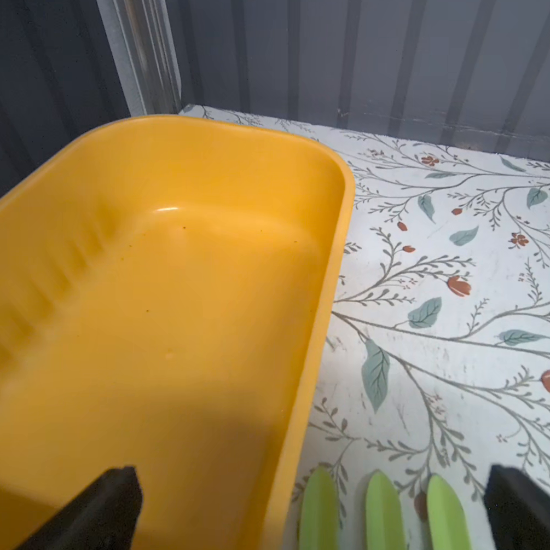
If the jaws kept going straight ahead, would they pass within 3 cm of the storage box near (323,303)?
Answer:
Yes
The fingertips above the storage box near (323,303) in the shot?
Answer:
No
